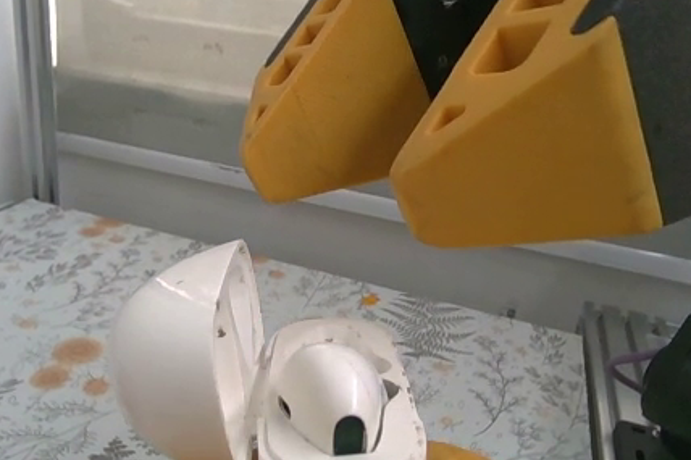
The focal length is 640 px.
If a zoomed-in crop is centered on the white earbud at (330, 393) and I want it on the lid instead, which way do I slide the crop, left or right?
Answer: left
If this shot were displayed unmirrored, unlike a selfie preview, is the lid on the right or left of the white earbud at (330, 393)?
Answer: left
